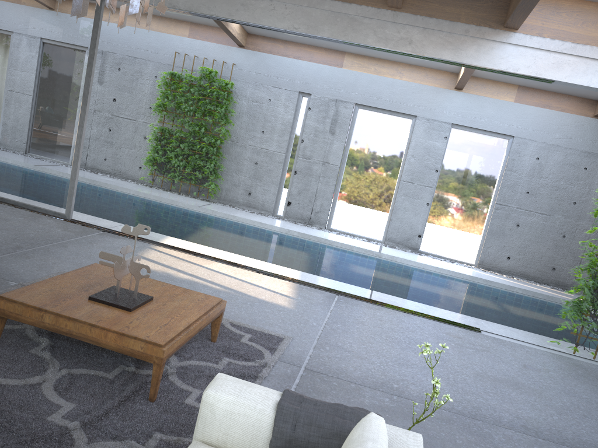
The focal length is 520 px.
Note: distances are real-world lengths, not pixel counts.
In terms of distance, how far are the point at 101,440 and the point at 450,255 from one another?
827 cm

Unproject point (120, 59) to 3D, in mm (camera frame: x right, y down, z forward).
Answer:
(-3633, -3359, 10545)

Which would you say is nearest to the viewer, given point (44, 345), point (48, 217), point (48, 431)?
point (48, 431)

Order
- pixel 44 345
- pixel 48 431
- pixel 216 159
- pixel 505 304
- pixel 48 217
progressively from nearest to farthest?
1. pixel 48 431
2. pixel 44 345
3. pixel 48 217
4. pixel 505 304
5. pixel 216 159

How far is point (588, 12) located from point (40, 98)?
6206 mm

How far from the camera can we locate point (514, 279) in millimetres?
9276

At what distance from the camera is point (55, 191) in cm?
655

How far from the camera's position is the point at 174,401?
9.78 ft

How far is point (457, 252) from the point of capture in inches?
385

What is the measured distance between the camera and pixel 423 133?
31.4 feet

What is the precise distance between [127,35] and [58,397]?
9.30 meters

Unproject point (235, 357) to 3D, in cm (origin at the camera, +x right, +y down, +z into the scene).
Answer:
(-46, 96, 370)

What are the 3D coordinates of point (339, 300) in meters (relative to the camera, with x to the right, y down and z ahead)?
(0.44, 0.84, 5.68)

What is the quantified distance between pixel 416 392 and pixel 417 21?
3.68 m

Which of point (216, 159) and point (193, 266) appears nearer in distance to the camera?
point (193, 266)

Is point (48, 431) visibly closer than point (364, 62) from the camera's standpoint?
Yes

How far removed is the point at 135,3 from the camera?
90.4 inches

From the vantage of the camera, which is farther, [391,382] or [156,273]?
[156,273]

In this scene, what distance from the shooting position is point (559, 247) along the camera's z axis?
368 inches

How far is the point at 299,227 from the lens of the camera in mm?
9680

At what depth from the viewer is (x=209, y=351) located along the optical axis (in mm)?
3710

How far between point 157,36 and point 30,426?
9.29 meters

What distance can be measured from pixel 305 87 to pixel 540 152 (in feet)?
14.6
